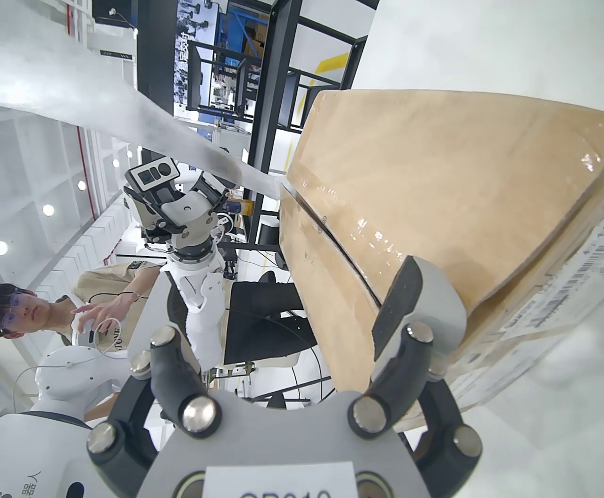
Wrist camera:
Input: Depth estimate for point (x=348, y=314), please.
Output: Approximately 6.9 in.
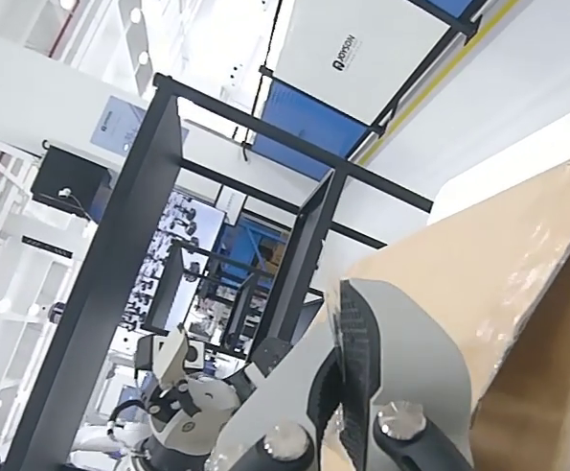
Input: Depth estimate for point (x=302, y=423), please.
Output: Approximately 3.5 in.
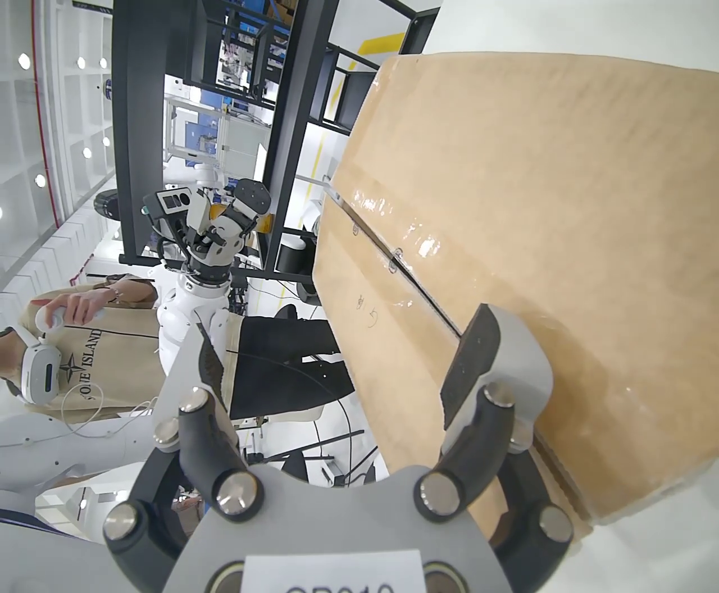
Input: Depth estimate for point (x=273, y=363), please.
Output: Approximately 30.7 in.
